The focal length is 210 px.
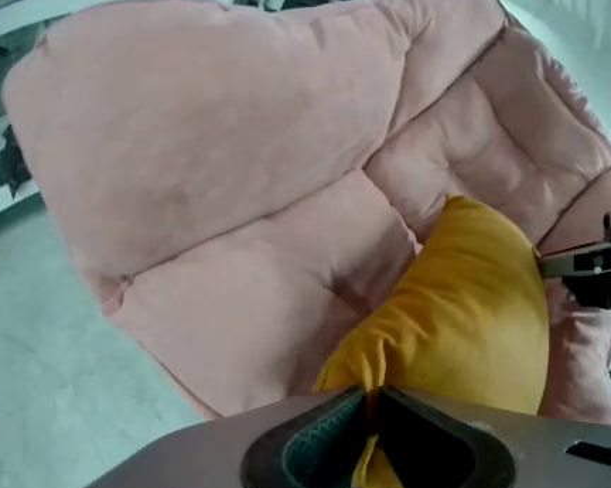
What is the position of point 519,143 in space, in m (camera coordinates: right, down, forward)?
(0.386, -0.221, 0.266)

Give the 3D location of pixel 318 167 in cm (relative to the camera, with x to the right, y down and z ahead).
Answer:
(1.2, -8.1, 22.6)

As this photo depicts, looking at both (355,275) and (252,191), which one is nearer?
(252,191)

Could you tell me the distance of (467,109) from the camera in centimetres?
28.7

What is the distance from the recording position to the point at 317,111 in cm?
17.6

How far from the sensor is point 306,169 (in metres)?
0.209

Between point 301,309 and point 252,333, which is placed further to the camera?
point 301,309

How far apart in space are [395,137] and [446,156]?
9.8 cm

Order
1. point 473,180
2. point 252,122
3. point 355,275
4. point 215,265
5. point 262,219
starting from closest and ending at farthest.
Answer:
point 252,122
point 215,265
point 262,219
point 355,275
point 473,180

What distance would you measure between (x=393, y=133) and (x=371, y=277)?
0.262m

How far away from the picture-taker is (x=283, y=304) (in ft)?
0.577

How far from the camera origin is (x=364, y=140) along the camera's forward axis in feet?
0.888

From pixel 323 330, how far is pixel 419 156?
0.323m

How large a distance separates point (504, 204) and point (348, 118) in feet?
1.094

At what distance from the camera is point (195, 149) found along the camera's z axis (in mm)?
124

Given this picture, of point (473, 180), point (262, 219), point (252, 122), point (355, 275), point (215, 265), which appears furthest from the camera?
point (473, 180)

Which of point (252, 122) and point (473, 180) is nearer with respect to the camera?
point (252, 122)

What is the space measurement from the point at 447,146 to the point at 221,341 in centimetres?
42.5

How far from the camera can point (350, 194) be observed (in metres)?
0.290

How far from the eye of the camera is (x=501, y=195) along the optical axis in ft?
0.956

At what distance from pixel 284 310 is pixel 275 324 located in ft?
0.048

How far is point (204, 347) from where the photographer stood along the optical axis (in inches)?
5.53

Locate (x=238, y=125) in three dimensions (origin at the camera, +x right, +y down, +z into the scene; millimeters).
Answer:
(-45, -75, 134)
